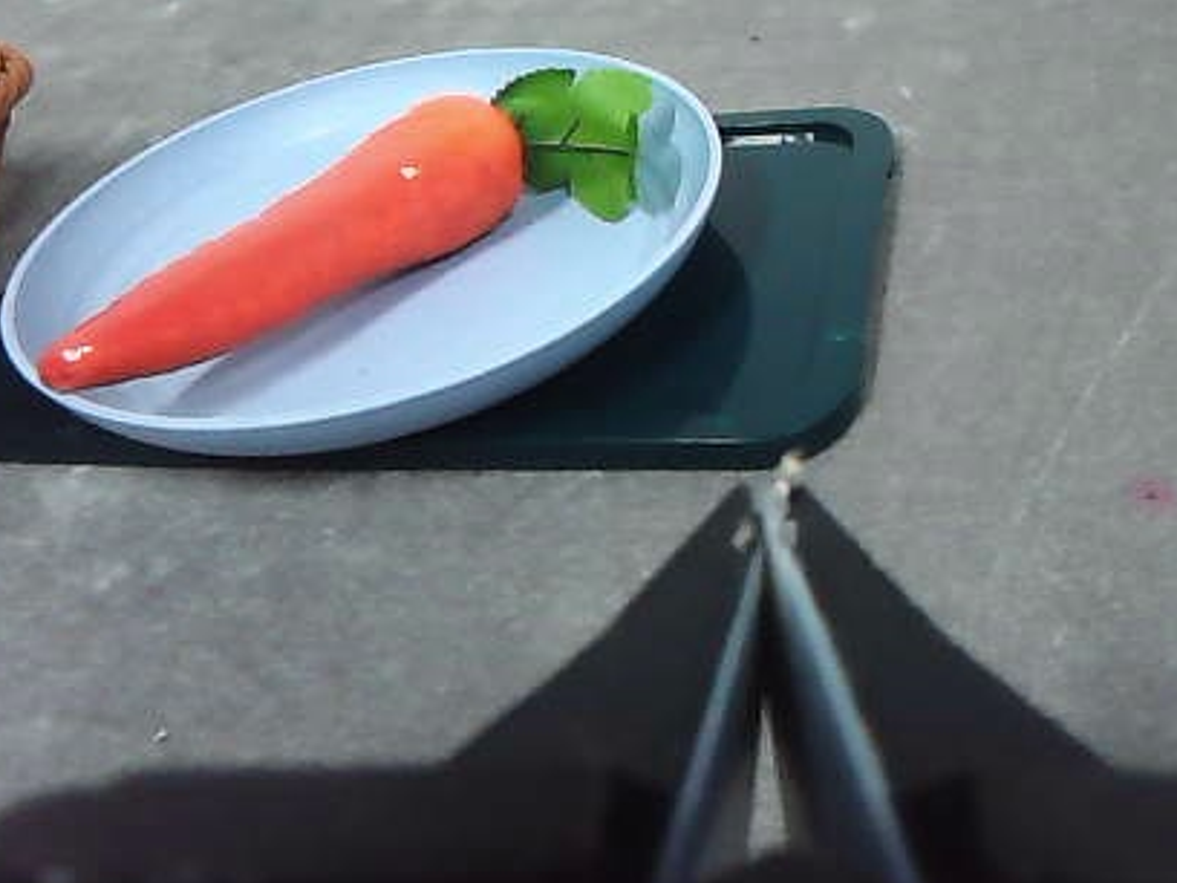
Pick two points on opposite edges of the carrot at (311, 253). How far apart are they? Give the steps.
True span: about 13.1 cm
Opposite edges: (85, 389), (518, 129)
Apparent span = sqrt((518 - 85)^2 + (389 - 129)^2) = 505 px
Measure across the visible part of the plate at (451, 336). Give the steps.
True span: about 18.7 cm
Opposite edges: (7, 349), (719, 162)
Apparent span = sqrt((719 - 7)^2 + (349 - 162)^2) = 736 px
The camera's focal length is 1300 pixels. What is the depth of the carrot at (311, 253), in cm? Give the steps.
Distance from the camera = focal length * true span / apparent span = 1300 * 13.1 / 505 = 33.7 cm
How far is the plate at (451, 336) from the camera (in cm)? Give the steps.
Distance from the camera = focal length * true span / apparent span = 1300 * 18.7 / 736 = 33.0 cm
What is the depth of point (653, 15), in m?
0.534
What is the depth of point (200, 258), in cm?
32.7
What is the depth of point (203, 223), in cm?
40.9
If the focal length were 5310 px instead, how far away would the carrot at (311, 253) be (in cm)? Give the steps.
Distance from the camera = focal length * true span / apparent span = 5310 * 13.1 / 505 = 137.7 cm
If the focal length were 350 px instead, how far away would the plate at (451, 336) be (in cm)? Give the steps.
Distance from the camera = focal length * true span / apparent span = 350 * 18.7 / 736 = 8.9 cm
